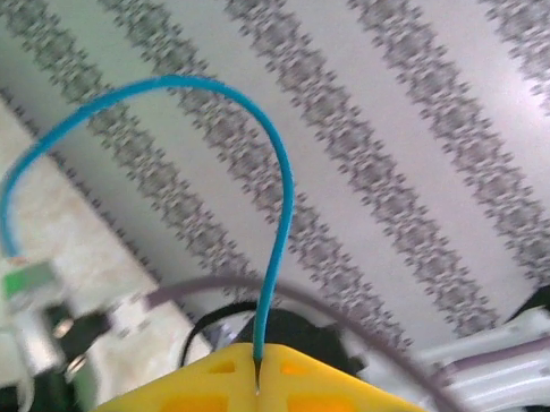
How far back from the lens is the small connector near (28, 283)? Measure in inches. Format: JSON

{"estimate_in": 7.5}

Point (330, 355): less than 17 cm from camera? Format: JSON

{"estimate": false}

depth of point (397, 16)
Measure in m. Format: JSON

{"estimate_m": 0.592}

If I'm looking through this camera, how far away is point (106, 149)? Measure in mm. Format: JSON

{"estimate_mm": 666}

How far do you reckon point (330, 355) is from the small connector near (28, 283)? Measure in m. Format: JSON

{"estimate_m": 0.147}

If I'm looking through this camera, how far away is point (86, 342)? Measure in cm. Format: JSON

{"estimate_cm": 19.2}

